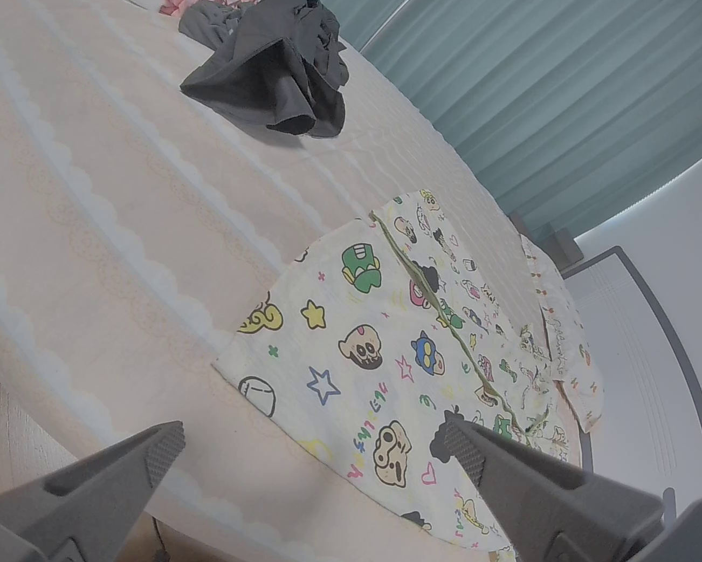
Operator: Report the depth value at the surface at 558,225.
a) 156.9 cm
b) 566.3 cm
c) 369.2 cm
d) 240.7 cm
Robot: a
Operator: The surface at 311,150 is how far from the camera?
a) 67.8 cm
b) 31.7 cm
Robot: b
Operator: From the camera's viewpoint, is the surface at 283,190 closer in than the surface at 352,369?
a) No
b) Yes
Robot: a
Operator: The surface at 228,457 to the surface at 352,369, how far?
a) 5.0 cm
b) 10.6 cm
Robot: b
